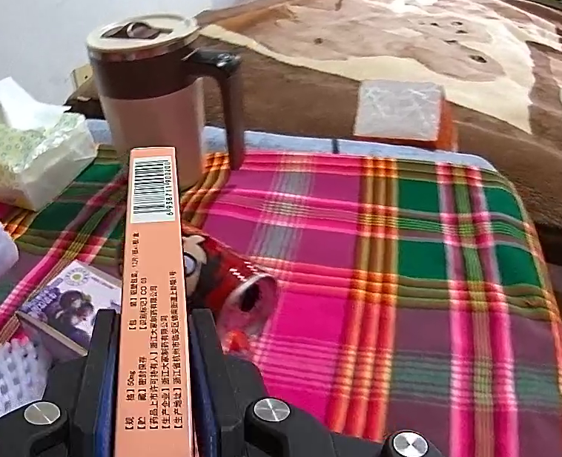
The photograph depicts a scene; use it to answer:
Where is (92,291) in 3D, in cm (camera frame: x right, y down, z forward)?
(-9.8, 3.4, 22.6)

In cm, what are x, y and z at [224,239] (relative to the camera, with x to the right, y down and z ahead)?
(-4.0, 0.7, 31.9)

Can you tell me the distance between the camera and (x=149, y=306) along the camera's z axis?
0.337ft

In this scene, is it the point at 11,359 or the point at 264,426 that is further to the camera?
the point at 11,359

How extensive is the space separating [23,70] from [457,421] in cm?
142.1

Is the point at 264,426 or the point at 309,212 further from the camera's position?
the point at 309,212

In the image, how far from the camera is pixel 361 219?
0.336 metres

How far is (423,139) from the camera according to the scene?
0.417 metres

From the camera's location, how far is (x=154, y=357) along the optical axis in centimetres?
9.2

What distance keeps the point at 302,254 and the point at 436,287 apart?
0.094 metres

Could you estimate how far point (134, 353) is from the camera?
0.303 ft

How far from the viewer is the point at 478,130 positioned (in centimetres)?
55.5

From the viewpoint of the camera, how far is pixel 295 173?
1.243 feet

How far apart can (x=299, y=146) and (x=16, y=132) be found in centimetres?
25.4

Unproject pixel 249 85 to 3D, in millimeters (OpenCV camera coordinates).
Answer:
(-41, -211, 660)

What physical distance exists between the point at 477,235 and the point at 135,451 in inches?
11.79

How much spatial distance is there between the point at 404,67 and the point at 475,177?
1.537 feet

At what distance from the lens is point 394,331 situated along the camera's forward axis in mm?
255

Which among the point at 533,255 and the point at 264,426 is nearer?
the point at 264,426

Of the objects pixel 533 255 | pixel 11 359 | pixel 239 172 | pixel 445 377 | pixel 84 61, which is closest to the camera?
pixel 11 359

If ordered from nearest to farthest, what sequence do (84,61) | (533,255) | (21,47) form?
(533,255)
(21,47)
(84,61)

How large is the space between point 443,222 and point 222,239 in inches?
6.55

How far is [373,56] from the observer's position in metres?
0.806
